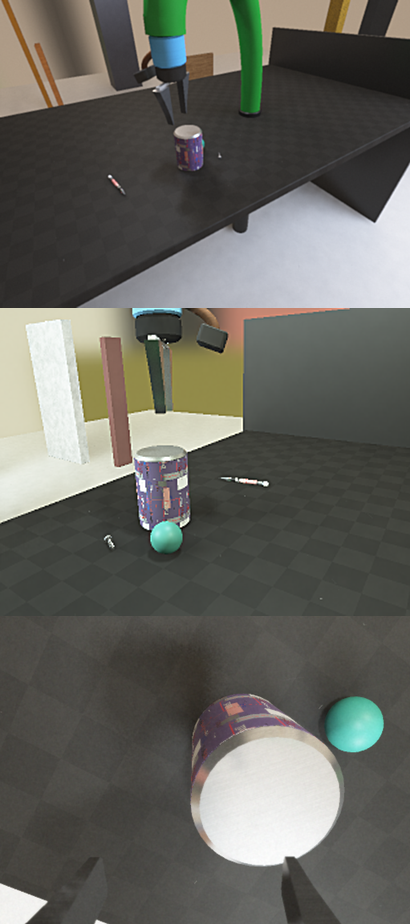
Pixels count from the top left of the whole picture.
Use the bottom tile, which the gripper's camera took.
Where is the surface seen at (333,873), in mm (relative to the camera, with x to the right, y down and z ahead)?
(122, 98, 301)

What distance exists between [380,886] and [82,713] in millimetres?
311

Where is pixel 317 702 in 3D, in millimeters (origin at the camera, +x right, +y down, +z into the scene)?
(86, -51, 243)

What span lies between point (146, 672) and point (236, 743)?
0.400 feet

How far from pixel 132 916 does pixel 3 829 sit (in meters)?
0.14

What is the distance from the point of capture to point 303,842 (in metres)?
0.16

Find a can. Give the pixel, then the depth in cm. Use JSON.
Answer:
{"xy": [261, 782], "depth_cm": 14.5}

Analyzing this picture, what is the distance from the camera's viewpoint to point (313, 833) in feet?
0.51

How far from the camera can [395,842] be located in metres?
0.29

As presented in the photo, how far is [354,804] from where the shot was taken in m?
0.28

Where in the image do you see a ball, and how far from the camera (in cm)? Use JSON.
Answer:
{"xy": [353, 724], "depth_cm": 21.2}

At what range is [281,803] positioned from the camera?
149 mm

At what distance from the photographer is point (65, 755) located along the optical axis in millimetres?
253

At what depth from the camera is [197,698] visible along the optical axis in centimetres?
24.0

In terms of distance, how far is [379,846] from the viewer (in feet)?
0.96
